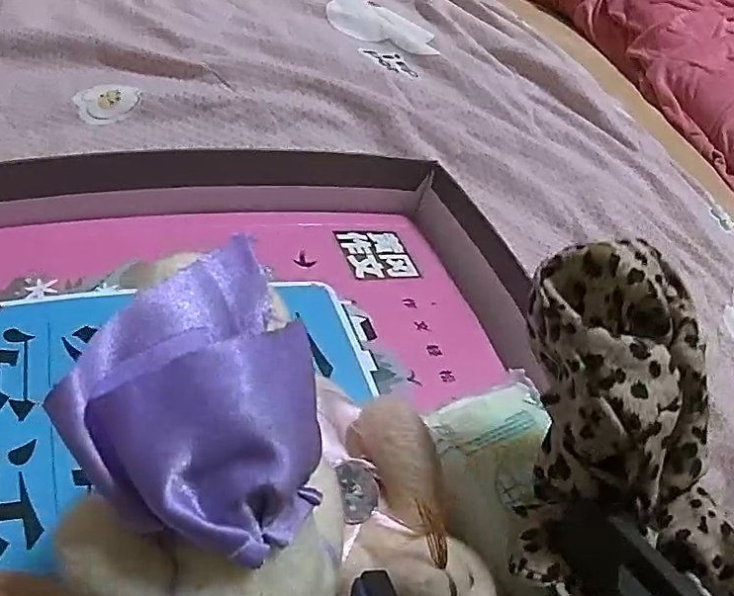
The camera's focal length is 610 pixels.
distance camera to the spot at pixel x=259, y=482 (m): 0.081
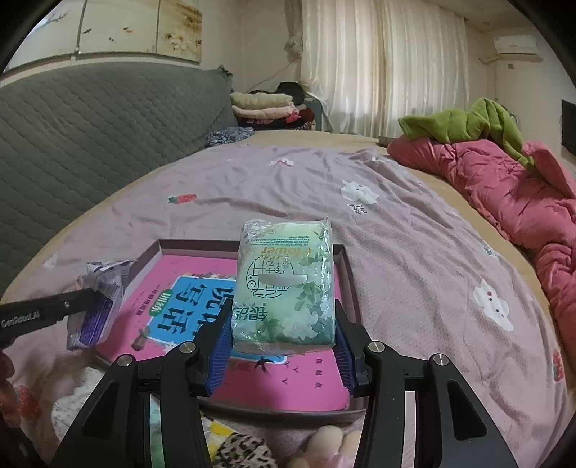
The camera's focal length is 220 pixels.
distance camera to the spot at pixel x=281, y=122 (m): 1.596
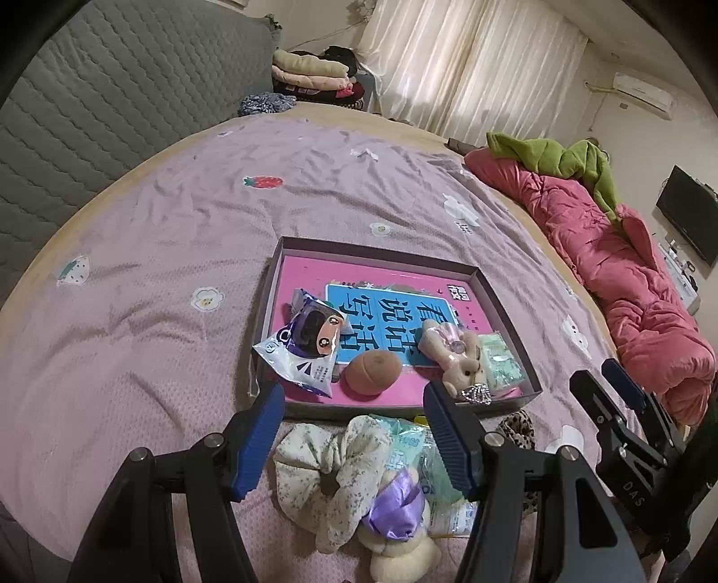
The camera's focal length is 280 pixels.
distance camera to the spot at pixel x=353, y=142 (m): 0.717
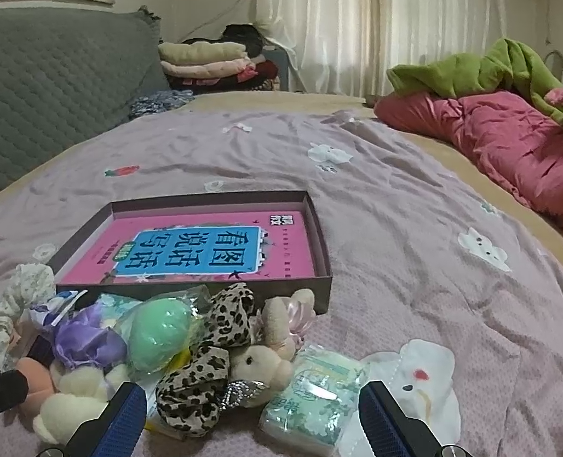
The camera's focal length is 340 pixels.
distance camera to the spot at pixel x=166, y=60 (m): 1.759
